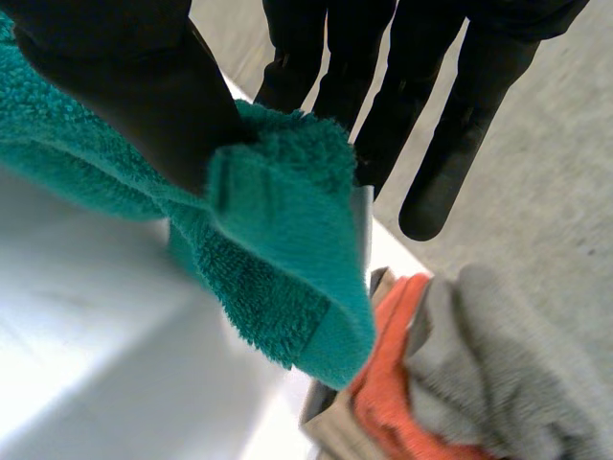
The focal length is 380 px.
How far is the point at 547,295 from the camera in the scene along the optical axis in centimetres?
63.9

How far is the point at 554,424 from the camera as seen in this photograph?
0.228m

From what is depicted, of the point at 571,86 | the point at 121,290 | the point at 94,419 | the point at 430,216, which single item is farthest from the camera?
the point at 571,86

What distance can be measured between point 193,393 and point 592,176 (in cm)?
60.4

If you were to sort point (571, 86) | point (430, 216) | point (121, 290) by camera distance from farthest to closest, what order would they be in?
point (571, 86), point (121, 290), point (430, 216)

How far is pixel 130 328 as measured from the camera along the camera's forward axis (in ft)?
0.917

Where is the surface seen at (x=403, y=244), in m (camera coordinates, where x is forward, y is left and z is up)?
(0.680, -0.181, -0.032)

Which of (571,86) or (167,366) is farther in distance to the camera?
(571,86)

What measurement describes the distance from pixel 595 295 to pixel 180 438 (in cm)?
66.9

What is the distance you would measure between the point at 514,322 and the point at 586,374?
0.247 feet

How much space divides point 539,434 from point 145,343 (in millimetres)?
270

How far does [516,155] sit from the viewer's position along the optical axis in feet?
1.882

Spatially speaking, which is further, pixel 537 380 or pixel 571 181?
pixel 571 181

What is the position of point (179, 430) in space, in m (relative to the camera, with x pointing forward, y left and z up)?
(0.251, 0.083, -0.137)

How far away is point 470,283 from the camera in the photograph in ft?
1.170

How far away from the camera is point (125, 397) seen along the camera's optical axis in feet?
0.806

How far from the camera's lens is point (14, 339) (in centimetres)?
23.1

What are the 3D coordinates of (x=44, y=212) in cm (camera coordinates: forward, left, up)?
(30.0, 20.8, 1.2)

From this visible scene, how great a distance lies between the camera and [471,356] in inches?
10.80

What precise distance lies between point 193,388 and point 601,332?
0.688 m

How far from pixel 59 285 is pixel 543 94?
62.6 cm

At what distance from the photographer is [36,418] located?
213mm

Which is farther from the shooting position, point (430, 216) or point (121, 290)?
point (121, 290)
